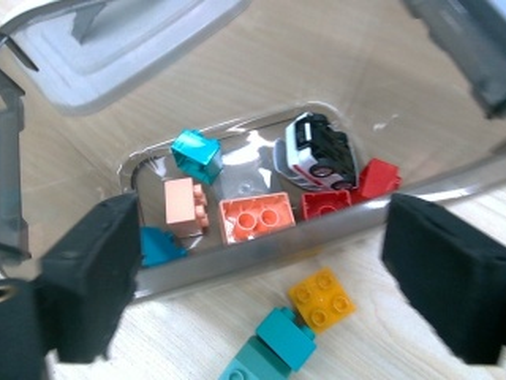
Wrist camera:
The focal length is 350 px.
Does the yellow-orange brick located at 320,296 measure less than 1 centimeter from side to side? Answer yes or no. no
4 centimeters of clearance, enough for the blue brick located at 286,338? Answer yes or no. yes
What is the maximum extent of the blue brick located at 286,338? About 3.2 centimeters.
